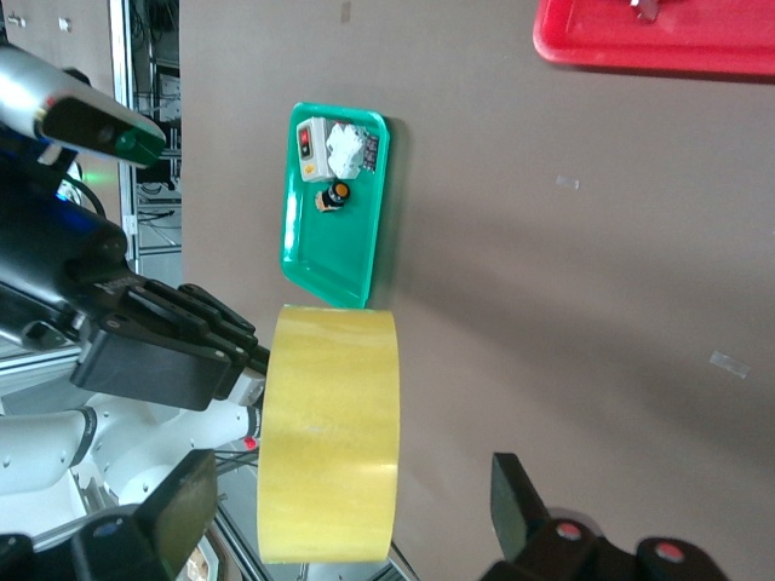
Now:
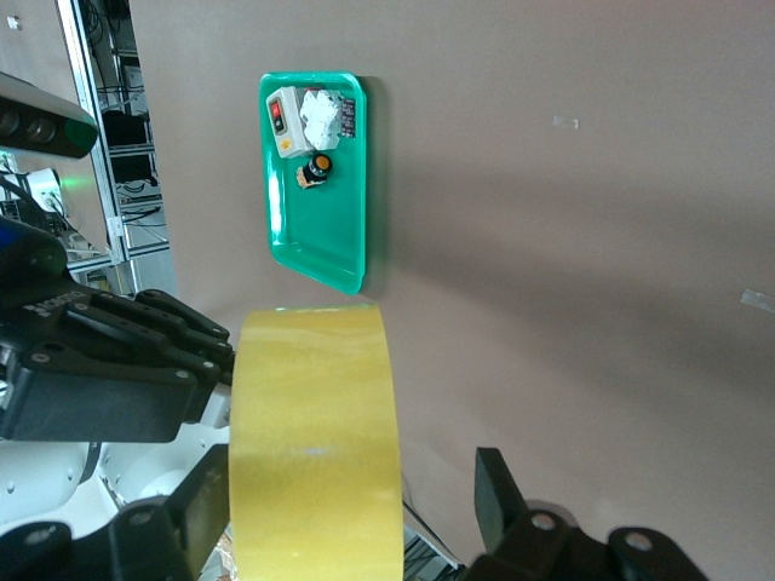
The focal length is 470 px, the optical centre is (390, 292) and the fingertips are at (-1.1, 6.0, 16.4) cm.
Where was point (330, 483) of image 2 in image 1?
[341, 445]
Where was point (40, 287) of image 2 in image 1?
[104, 270]
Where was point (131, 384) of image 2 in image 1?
[180, 355]
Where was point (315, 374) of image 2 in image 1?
[337, 359]
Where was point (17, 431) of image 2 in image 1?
[89, 381]
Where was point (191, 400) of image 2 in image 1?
[224, 377]
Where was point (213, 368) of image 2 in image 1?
[243, 354]
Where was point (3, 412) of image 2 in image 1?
[79, 365]
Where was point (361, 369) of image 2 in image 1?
[375, 360]
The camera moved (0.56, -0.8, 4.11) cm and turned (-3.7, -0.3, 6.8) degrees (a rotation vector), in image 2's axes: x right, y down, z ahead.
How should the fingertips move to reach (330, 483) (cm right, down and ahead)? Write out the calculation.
In image 1: (341, 445)
Lens distortion: small
Corrected for the turn = (341, 445) rotated by (3.7, 0.3, -6.8) degrees = (361, 417)
Parallax in y = 417 - 483 = -66 px
Pixels from centre = 417 - 292 = 125 px
Depth = (focal length · move down - pixels from centre · move ahead) / parallax = (470 · (-0.8) - 125 · 4.11) / (-66) = (-376 - 513.75) / (-66) = -889.75 / (-66) = 13.5 cm
Right of the camera = (x - centre x) · depth / focal length = (330 - 390) · 13.5 / 470 = -1.7 cm
Down from the camera = (y - centre y) · depth / focal length = (483 - 292) · 13.5 / 470 = 5.5 cm
From the fingertips = (right, down, depth) - fingertips = (-1.7, 5.5, 13.5) - (-1.1, 6.0, 16.4) = (-0.6, -0.5, -2.9) cm
Between the fingers? maybe
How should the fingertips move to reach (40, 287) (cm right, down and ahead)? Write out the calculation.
In image 1: (104, 270)
Lens distortion: small
Corrected for the turn = (104, 270) rotated by (3.7, 0.3, -6.8) degrees = (104, 274)
Parallax in x = 104 - 40 = 64 px
Pixels from centre = 104 - 390 = -286 px
Depth = (focal length · move right - pixels from centre · move ahead) / parallax = (470 · 0.56 - (-286) · 4.11) / 64 = (263.2 - (-1175.46)) / 64 = 1438.66 / 64 = 22.5 cm
Right of the camera ≈ -17.0 cm
Down from the camera ≈ -0.2 cm
From the fingertips = (right, down, depth) - fingertips = (-17.0, -0.2, 22.5) - (-1.1, 6.0, 16.4) = (-15.9, -6.2, 6.1) cm
Between the fingers? no
